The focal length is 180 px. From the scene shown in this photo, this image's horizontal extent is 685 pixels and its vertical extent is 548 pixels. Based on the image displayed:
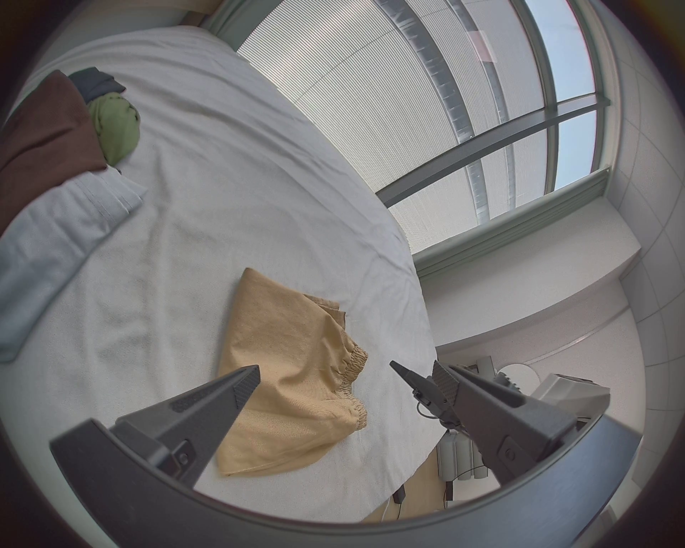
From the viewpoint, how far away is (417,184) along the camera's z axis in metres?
1.195

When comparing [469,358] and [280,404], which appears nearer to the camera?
[280,404]

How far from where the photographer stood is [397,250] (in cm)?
106.3

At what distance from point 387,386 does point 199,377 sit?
42.3 centimetres

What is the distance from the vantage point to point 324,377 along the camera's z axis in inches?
10.38

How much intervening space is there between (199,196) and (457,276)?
2.125 metres

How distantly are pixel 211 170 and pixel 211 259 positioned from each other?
165mm

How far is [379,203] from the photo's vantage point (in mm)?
1176

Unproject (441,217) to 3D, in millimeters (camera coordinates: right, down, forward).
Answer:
(856, -492, 1443)

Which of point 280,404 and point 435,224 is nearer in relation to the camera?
point 280,404

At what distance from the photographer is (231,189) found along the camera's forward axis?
27.3 cm

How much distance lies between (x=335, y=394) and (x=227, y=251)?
0.274 metres

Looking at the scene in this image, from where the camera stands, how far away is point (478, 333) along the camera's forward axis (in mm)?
1488

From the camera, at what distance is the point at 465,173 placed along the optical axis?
1106mm

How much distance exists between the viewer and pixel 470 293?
64.83 inches

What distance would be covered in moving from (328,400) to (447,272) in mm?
2001

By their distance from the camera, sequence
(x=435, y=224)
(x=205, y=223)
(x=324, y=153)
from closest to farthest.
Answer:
1. (x=205, y=223)
2. (x=324, y=153)
3. (x=435, y=224)

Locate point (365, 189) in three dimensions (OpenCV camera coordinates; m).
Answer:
(0.139, -0.510, 1.040)

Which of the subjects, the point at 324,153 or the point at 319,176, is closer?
the point at 319,176

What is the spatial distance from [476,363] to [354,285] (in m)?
2.125

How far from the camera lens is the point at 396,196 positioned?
1.281m

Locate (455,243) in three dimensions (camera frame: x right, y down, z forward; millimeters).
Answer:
(1060, -292, 1552)

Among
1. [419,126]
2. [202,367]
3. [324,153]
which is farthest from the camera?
[419,126]
